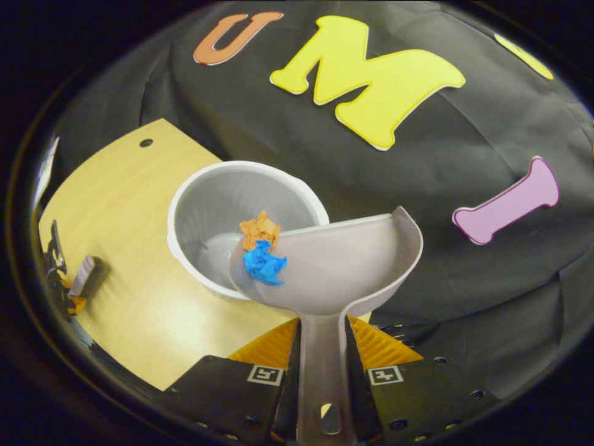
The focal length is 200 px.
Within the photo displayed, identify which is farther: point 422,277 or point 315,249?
point 422,277

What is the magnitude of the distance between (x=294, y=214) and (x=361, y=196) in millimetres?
220

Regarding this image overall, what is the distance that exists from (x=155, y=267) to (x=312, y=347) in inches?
17.53

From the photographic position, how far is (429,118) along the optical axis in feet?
0.859

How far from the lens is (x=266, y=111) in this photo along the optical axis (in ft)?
1.382

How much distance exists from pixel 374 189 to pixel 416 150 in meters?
0.139

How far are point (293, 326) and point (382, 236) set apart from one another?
12.4 centimetres

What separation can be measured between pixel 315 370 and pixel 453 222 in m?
0.444

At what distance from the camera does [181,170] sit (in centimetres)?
55.0

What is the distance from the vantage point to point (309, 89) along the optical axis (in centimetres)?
33.9

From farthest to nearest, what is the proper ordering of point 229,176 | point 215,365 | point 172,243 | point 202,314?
point 202,314 → point 229,176 → point 172,243 → point 215,365

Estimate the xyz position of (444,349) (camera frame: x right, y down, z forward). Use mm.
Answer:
(539, 527, 464)

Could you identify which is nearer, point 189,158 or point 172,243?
point 172,243

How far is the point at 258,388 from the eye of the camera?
0.048 metres

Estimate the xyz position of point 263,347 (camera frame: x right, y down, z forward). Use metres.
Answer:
(-0.021, 0.075, 0.090)

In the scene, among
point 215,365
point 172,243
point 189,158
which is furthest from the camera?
point 189,158

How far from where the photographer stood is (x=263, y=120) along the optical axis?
444mm

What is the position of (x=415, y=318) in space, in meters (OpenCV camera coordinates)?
(0.479, 0.437, 0.646)

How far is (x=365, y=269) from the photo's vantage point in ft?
0.554

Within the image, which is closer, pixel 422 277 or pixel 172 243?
pixel 172 243

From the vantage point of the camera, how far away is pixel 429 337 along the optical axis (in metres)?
0.575

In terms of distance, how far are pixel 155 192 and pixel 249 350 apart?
0.584m

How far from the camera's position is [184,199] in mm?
227
